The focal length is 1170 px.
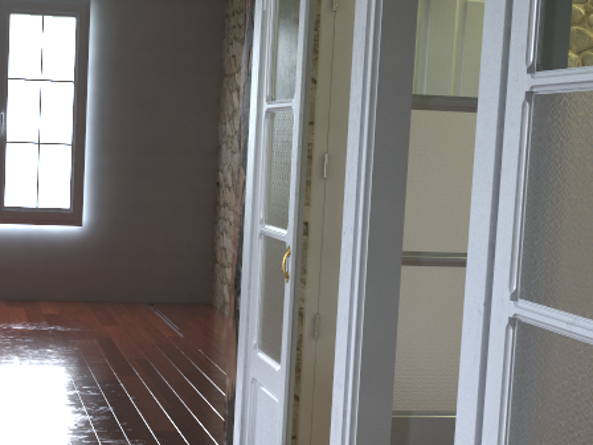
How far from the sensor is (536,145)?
228 cm

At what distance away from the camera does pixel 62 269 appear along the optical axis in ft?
34.0

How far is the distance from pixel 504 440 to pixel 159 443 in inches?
139

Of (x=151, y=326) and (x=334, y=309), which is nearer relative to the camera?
(x=334, y=309)

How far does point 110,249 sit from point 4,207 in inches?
40.8

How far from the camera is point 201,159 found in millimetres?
10661

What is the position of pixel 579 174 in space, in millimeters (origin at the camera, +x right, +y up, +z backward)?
(489, 83, -2129)

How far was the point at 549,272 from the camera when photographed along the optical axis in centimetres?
221

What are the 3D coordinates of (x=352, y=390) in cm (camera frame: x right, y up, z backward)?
(15, -45, -319)

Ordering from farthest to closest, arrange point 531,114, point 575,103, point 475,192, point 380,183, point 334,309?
1. point 334,309
2. point 380,183
3. point 475,192
4. point 531,114
5. point 575,103

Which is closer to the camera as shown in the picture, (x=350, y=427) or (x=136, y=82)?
(x=350, y=427)

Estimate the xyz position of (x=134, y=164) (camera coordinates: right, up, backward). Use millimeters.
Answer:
(-1459, 520, -10488)

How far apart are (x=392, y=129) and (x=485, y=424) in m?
1.01

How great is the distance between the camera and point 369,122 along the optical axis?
124 inches

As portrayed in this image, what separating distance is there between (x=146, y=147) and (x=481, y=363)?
8331 millimetres

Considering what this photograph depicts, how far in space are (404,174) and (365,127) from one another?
0.53 ft

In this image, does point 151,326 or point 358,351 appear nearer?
point 358,351

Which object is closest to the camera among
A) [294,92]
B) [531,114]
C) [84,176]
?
[531,114]

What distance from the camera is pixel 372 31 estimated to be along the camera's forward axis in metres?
3.14

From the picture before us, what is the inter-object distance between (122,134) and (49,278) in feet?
4.77

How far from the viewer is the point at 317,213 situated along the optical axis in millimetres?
4437

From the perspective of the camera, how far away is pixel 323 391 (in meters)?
4.49

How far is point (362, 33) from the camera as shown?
10.4 feet
